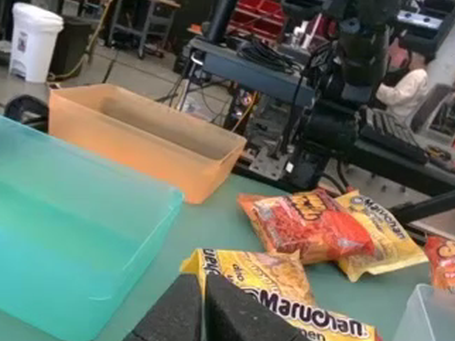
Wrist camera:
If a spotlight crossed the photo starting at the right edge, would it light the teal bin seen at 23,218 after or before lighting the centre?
After

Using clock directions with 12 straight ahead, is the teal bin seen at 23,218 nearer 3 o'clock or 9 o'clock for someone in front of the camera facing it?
3 o'clock

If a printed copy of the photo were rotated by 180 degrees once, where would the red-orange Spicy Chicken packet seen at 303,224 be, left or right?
Left

